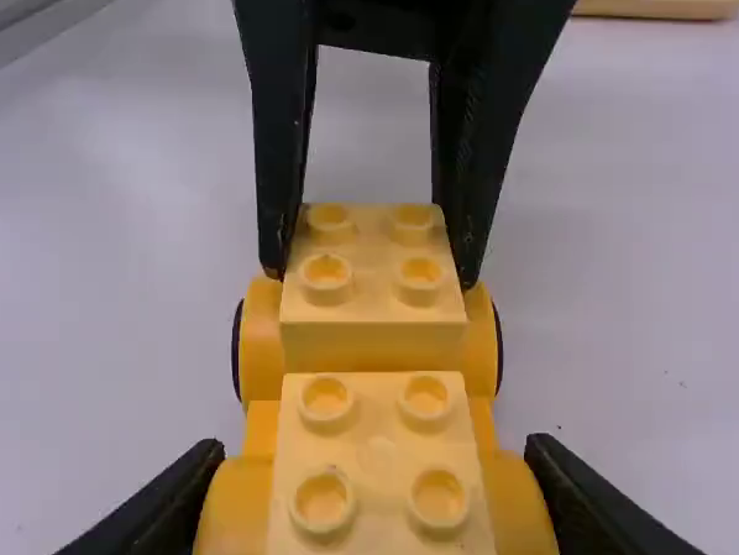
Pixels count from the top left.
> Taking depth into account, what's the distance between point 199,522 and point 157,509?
Point 199,522 and point 157,509 sit about 13 millimetres from each other.
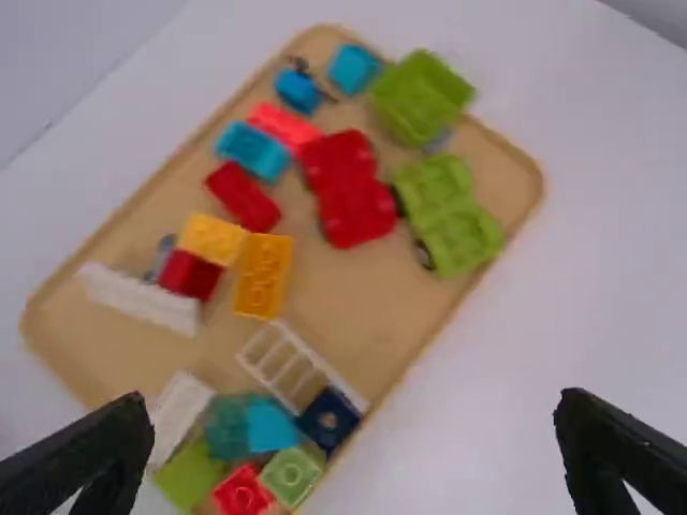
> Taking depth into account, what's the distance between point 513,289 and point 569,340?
Point 513,289 and point 569,340 sit about 57 millimetres from each other.
